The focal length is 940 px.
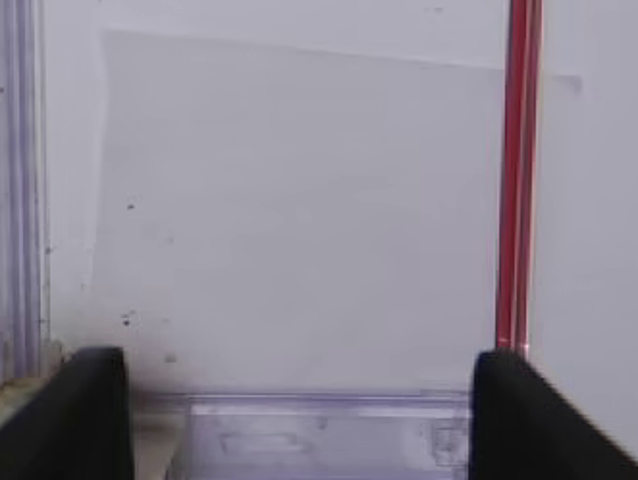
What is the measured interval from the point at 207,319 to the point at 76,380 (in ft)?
0.702

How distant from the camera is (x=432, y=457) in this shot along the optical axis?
0.334 metres

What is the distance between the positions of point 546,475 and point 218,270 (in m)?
0.234

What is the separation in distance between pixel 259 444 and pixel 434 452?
0.061 metres

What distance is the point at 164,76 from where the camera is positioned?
30.3cm

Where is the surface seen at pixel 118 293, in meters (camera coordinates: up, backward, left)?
(-0.018, -0.319, 0.068)

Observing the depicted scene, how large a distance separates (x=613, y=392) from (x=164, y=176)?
6.66 inches

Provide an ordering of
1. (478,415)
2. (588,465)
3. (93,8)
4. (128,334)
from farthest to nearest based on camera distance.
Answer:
(128,334)
(93,8)
(478,415)
(588,465)

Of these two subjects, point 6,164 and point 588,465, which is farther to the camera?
point 6,164

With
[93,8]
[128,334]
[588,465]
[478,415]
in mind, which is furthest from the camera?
[128,334]

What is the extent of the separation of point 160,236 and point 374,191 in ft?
0.240

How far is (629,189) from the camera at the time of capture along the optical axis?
314 millimetres

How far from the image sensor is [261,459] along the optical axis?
0.333 meters

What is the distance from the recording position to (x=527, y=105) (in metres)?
0.307

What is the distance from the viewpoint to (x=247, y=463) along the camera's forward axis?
333 millimetres

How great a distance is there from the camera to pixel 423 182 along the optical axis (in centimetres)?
31.3

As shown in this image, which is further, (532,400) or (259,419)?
(259,419)

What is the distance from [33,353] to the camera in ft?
1.060

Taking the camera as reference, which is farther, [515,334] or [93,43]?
[515,334]

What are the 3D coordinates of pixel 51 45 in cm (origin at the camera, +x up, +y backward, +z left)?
(6.3, -30.1, 8.7)

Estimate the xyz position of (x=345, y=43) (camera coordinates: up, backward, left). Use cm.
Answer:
(6.4, -30.2, -0.9)

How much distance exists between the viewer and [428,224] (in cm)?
31.6

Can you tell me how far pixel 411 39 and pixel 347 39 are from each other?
21 millimetres
